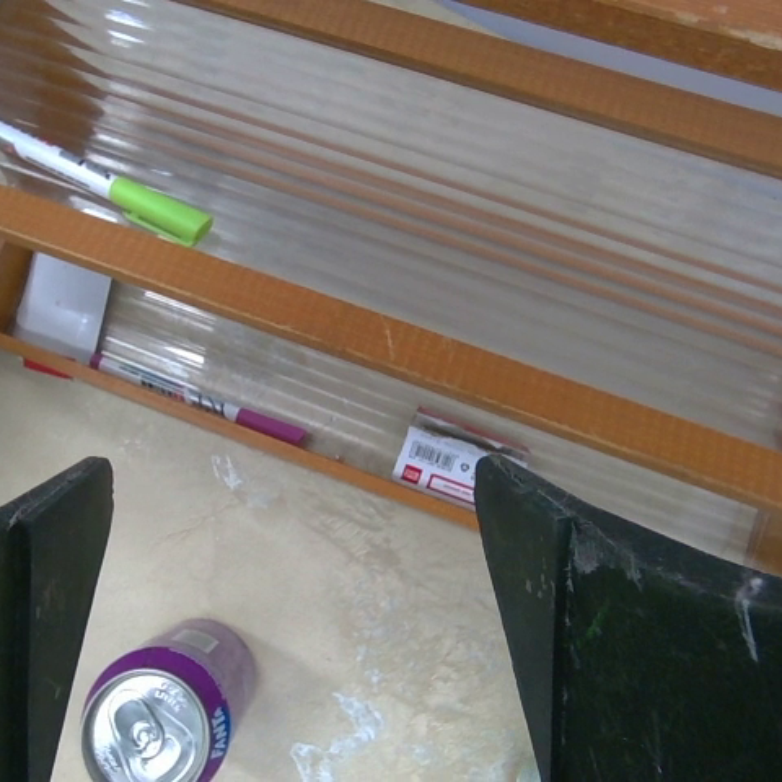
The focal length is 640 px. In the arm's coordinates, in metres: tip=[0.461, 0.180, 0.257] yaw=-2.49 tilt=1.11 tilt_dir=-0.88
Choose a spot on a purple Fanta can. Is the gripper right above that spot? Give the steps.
Purple Fanta can: pixel (158, 719)
Spot straight below the gripper: (323, 510)
Error right in the image ~ -0.066 m
Error up in the image ~ -0.089 m
Image right, in the arm's axes = (cos(yaw), sin(yaw)) = (cos(-2.49), sin(-2.49)) = (-0.795, -0.606)
Image up, in the arm's axes = (-sin(yaw), cos(yaw)) = (0.606, -0.795)
Move = error right * image right + error up * image up = -0.066 * (-0.795, -0.606) + (-0.089) * (0.606, -0.795) = (-0.001, 0.111) m
Target = tip + move = (0.461, 0.180) + (-0.001, 0.111) = (0.460, 0.291) m
Distance to move = sqrt((-0.001)**2 + 0.111**2) = 0.111 m
Lined up (within 0.02 m)? 0.111 >= 0.02, so no
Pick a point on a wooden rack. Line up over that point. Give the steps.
Wooden rack: pixel (336, 316)
Spot straight below the gripper: (323, 510)
Error right in the image ~ 0.011 m
Error up in the image ~ 0.065 m
Image right, in the arm's axes = (cos(yaw), sin(yaw)) = (cos(-2.49), sin(-2.49)) = (-0.795, -0.606)
Image up, in the arm's axes = (-sin(yaw), cos(yaw)) = (0.606, -0.795)
Move = error right * image right + error up * image up = 0.011 * (-0.795, -0.606) + 0.065 * (0.606, -0.795) = (0.031, -0.058) m
Target = tip + move = (0.461, 0.180) + (0.031, -0.058) = (0.492, 0.122) m
Distance to move = sqrt(0.031**2 + (-0.058)**2) = 0.066 m
Lined up already (within 0.02 m)? 0.066 >= 0.02, so no
